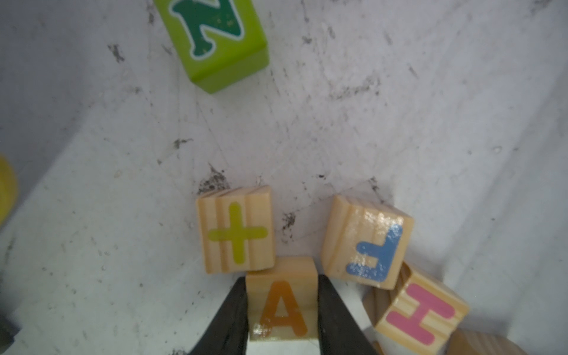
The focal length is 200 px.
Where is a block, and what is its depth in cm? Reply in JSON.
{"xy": [216, 32], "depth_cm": 6.5}
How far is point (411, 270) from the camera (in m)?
0.083
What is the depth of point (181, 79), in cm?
8.6
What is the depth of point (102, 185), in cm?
9.2
